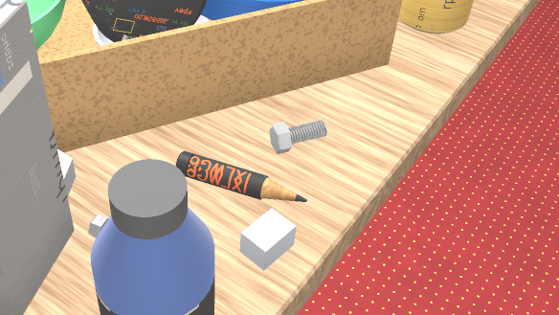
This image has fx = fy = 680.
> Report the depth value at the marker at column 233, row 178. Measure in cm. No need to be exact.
43
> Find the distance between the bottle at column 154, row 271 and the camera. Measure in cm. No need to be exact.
27
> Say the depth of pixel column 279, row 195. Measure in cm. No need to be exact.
43
